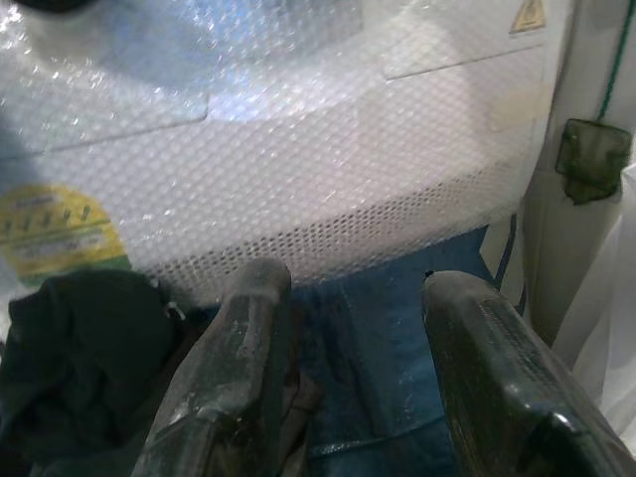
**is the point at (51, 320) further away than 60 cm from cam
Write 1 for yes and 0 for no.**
0

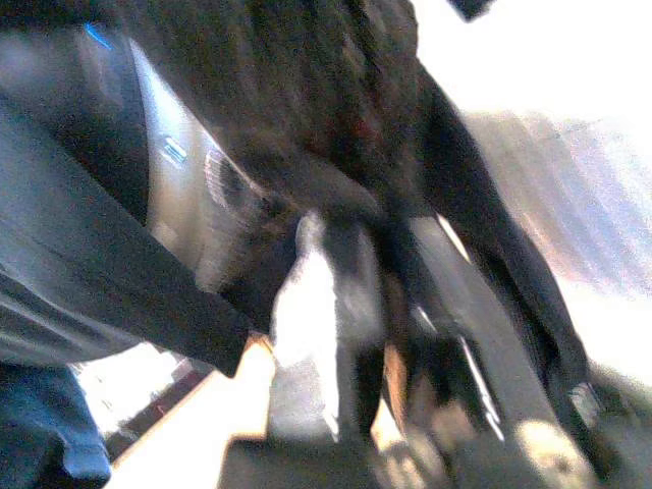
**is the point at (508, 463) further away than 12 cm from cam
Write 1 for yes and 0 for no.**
0

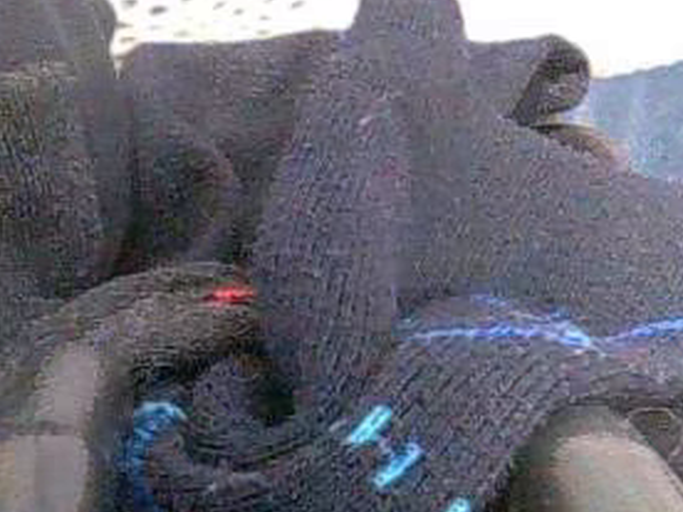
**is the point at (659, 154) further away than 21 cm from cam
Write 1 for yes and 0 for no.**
1

